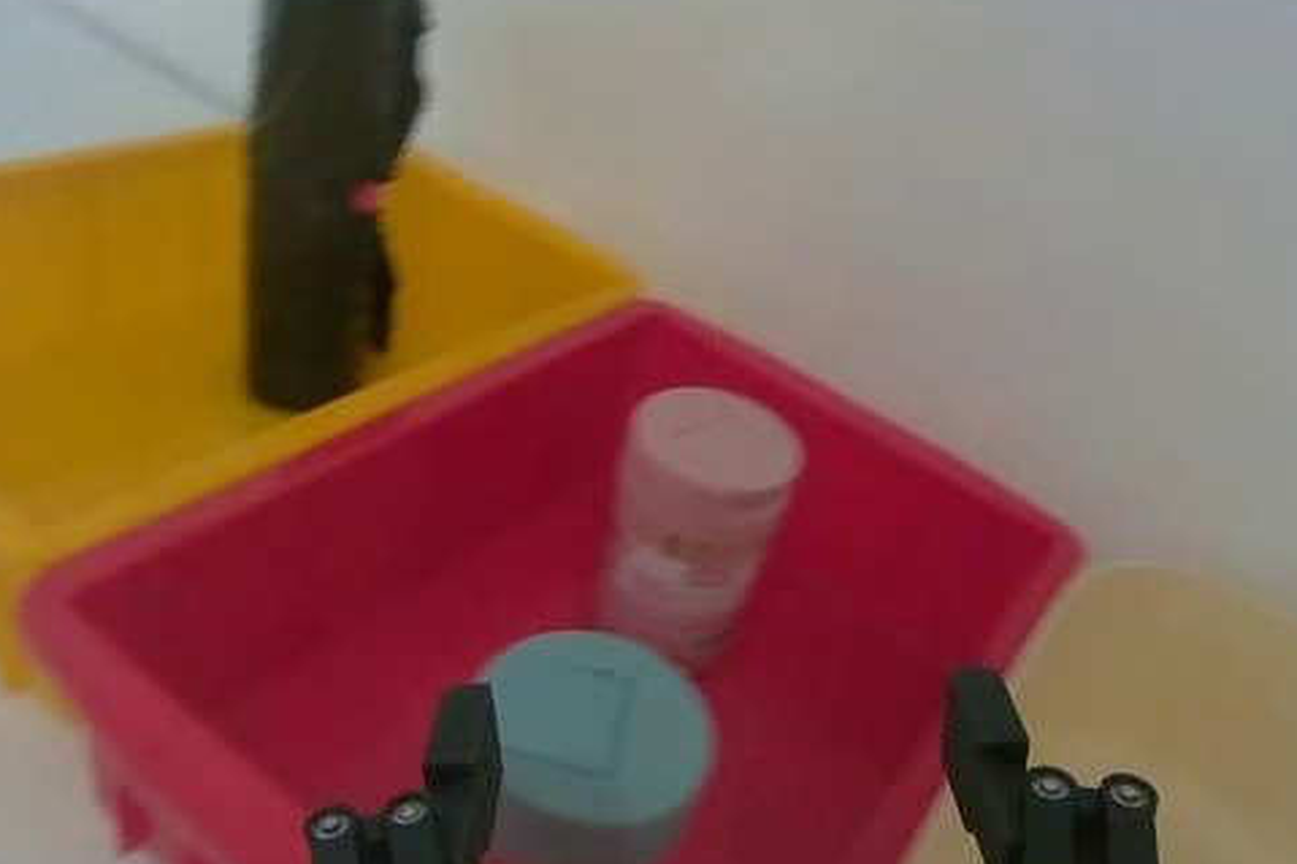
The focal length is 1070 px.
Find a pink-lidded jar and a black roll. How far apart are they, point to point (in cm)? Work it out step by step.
Pink-lidded jar: at (702, 526), depth ≈ 29.2 cm
Black roll: at (331, 174), depth ≈ 33.8 cm
Offset across the image ≈ 16.1 cm
Depth offset = 33.8 − 29.2 = 4.6 cm
Total distance = √(offset across the image² + depth offset²) = √(16.1² + 4.6²) = 16.7 cm
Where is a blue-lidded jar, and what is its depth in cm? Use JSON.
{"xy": [594, 767], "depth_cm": 20.2}
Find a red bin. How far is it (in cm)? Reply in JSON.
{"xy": [908, 551], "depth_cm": 35.4}
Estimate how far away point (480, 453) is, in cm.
33.1
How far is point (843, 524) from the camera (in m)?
0.365
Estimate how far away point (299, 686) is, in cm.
29.9
